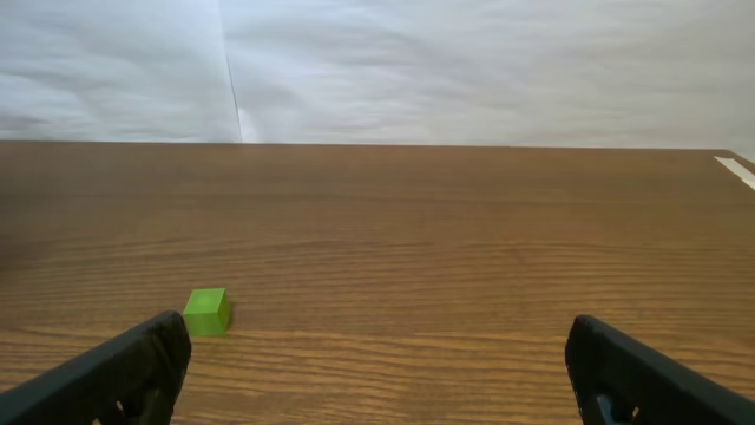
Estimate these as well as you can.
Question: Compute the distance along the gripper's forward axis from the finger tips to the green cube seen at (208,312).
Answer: 5.0 inches

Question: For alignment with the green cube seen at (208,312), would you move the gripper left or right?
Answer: left

